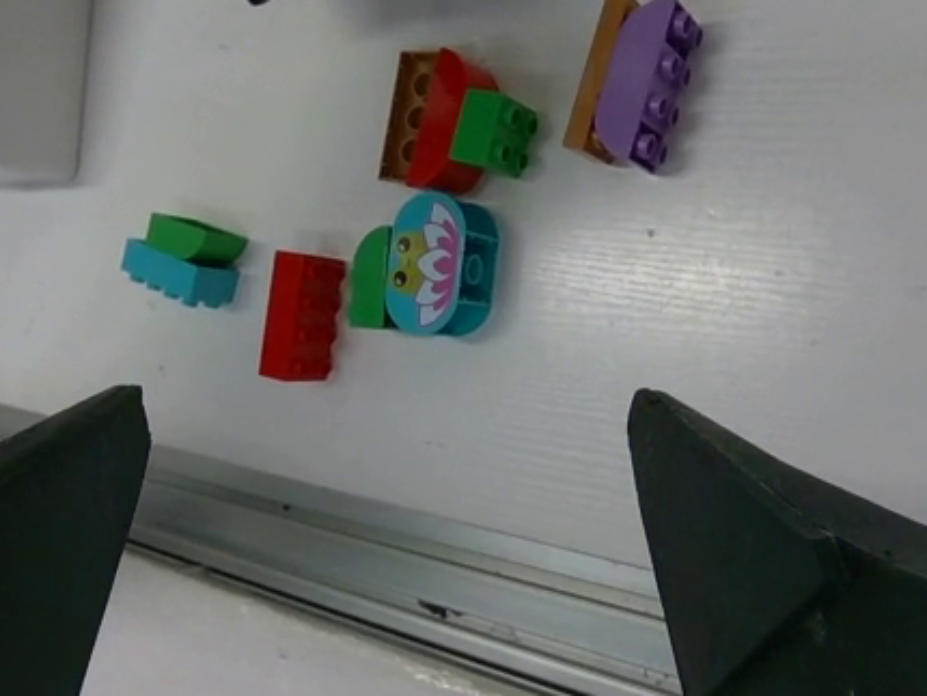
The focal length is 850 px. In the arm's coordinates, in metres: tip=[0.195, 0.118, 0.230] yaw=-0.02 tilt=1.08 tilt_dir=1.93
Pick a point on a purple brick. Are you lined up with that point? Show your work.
Purple brick: at (649, 67)
Spot straight below the gripper: (728, 391)
Error right in the picture ~ -0.016 m
Error up in the picture ~ 0.122 m
Picture right, in the arm's axes = (cos(yaw), sin(yaw)) = (cos(-0.02), sin(-0.02)) = (1.000, -0.020)
Picture up, in the arm's axes = (-sin(yaw), cos(yaw)) = (0.020, 1.000)
Move = error right * picture right + error up * picture up = -0.016 * (1.000, -0.020) + 0.122 * (0.020, 1.000) = (-0.014, 0.122) m
Goal = tip + move = (0.195, 0.118) + (-0.014, 0.122) = (0.181, 0.240) m
Distance to move = sqrt((-0.014)**2 + 0.122**2) = 0.123 m
Lined up (within 0.02 m)? 0.123 >= 0.02, so no
